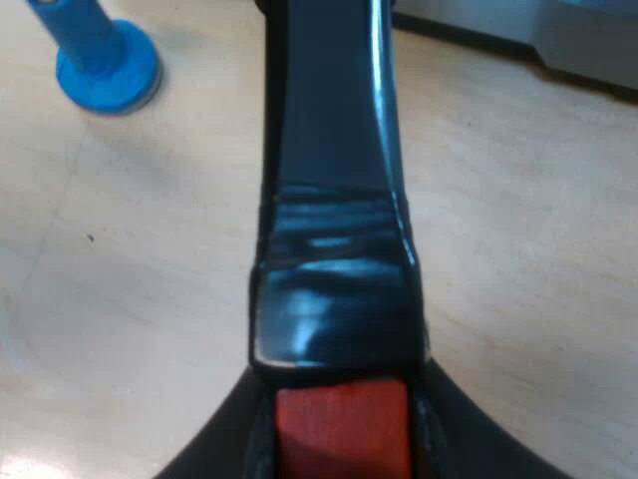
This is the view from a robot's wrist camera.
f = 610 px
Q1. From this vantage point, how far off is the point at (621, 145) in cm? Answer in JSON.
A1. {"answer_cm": 29.4}

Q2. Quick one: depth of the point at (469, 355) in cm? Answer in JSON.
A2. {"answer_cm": 26.8}

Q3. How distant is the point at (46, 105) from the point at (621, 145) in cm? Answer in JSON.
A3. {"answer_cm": 28.5}

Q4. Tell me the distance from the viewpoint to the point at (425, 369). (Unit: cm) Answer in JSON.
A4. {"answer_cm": 9.1}

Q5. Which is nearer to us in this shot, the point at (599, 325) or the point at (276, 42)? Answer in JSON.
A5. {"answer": "point at (276, 42)"}

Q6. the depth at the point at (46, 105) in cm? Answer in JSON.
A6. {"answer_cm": 31.2}

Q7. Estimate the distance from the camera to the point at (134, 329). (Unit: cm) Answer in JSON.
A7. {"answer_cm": 27.8}

